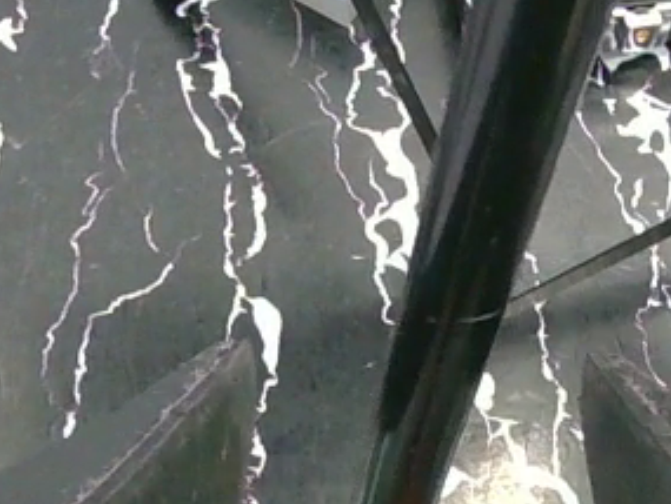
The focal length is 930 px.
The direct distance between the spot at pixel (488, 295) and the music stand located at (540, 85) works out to 28 mm.
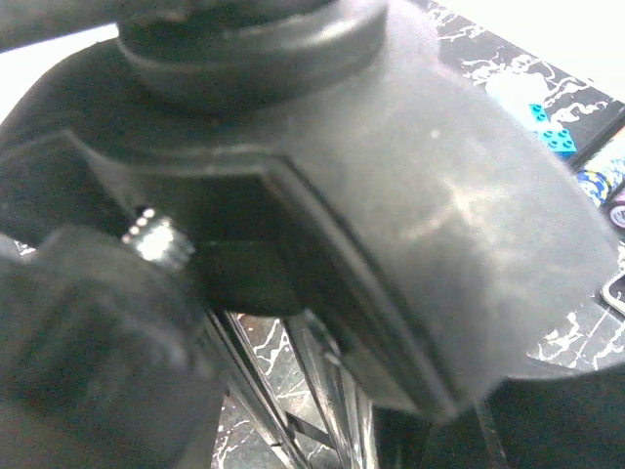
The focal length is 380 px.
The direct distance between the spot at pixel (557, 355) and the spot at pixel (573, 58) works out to 423 mm.
